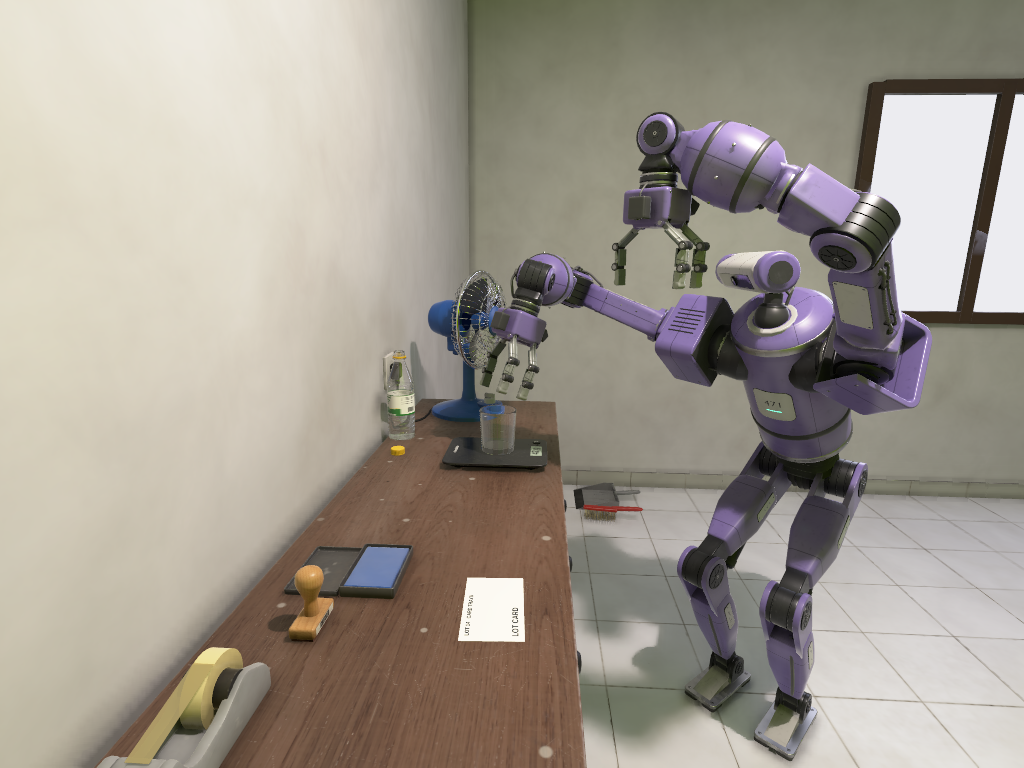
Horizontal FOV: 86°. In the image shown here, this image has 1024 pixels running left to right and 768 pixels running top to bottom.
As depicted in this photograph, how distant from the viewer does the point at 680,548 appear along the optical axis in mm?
2394

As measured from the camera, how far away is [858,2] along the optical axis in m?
2.487

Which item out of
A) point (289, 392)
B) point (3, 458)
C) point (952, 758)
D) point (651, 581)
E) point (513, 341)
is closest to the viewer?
point (3, 458)

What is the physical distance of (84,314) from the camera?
46.1 cm

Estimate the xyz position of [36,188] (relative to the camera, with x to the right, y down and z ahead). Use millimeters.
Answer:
(-362, -149, 415)

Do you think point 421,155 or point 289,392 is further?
point 421,155

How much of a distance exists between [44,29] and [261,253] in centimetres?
34.3

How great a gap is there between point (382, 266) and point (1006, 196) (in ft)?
10.021

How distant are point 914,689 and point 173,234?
84.33 inches

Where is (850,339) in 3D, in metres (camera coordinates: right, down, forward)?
(0.621, -0.082, 1.001)

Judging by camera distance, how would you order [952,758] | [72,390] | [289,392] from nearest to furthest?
[72,390], [289,392], [952,758]

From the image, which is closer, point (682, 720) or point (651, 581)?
point (682, 720)

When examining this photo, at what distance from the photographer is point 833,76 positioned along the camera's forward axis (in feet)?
8.393

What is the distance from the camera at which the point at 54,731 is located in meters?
0.441

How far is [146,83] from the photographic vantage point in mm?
527

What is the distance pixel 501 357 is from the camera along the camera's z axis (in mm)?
2940

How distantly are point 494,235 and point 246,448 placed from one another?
2263 millimetres

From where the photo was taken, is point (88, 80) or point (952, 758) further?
point (952, 758)

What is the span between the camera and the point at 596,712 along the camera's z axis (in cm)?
151.7

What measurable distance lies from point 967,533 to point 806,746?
1796 millimetres

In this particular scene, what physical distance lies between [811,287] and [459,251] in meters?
1.788

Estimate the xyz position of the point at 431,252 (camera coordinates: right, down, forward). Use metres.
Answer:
(-0.278, -0.454, 1.881)

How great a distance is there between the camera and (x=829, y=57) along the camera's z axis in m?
2.542
